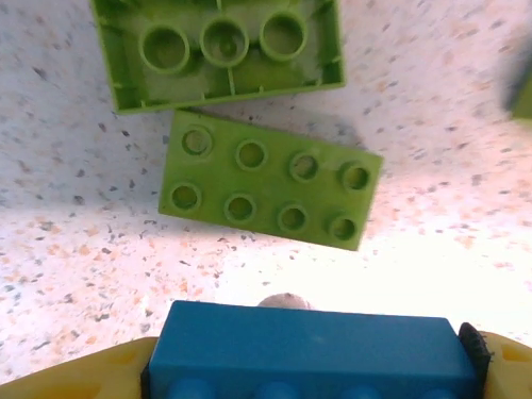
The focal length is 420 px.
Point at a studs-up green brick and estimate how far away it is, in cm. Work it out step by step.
Pixel: (234, 173)
Edges: (166, 160), (370, 201)
Span in the image = √((370 - 166)² + (201 - 160)²) = 208 px
Real span ≈ 6.2 cm
Depth = focal length · real span / span in the image = 420 · 6.2 / 208 = 12.5 cm
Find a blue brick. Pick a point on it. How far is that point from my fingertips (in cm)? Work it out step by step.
Where the fingertips would meet: pixel (312, 360), depth ≈ 9.3 cm
Blue brick: pixel (255, 384), depth ≈ 7.4 cm
Forward = object depth - fingertip depth = 7.4 - 9.3 = -1.9 cm
Right of the fingertips ≈ -1.0 cm
Down from the fingertips ≈ -0.3 cm
Straight-line distance = √(forward² + right² + down²) = √((-1.9)² + (-1.0)² + (-0.3)²) = 2.2 cm
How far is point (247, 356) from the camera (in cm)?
7.5
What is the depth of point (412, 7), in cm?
13.4
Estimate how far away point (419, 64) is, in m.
0.14
